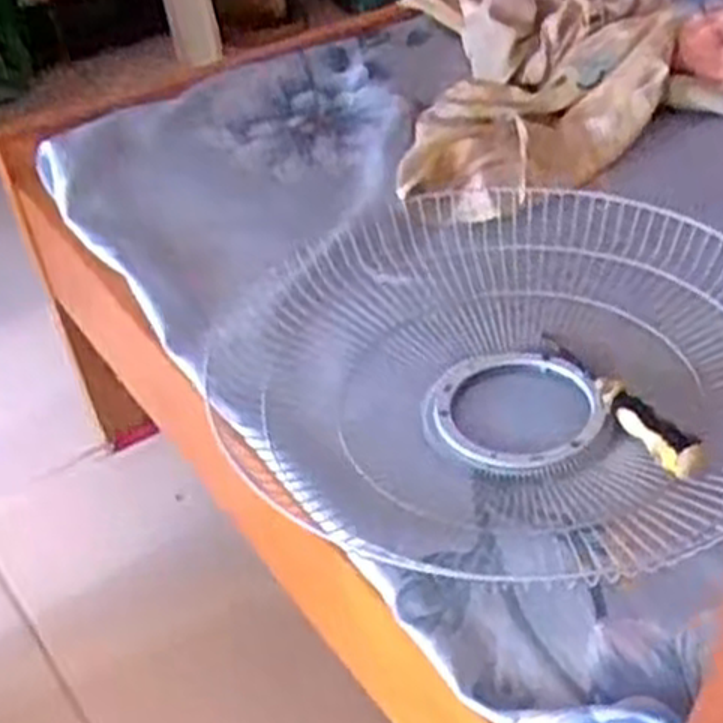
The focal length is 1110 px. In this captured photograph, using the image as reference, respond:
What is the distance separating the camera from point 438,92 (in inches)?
45.89

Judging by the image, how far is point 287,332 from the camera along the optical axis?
2.831ft

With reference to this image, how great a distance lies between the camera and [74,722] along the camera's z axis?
46.49 inches

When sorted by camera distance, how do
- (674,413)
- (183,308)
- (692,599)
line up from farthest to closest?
(183,308) > (674,413) > (692,599)

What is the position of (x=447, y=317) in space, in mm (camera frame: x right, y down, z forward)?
(71, -35, 884)

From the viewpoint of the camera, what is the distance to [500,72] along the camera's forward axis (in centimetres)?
116.8

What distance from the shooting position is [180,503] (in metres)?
1.316

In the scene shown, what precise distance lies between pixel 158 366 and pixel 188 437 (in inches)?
2.54

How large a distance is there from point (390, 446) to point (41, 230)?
22.93 inches

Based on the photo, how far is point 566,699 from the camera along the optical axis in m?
0.625

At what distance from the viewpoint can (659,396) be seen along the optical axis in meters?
0.797

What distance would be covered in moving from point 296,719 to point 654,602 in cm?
63.9

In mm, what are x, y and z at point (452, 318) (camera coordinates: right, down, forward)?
(74, -34, 882)

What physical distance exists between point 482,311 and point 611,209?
139 mm

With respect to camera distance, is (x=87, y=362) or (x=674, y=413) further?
(x=87, y=362)

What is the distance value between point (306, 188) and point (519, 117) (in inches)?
8.74

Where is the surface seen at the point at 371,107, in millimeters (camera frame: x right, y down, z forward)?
(14, -266, 1175)

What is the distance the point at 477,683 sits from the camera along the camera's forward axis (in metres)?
0.643

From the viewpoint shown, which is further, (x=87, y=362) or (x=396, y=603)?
(x=87, y=362)

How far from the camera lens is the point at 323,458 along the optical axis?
0.765 meters

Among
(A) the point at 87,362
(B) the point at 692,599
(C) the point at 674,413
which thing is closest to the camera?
(B) the point at 692,599

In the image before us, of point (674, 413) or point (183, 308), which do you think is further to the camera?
point (183, 308)
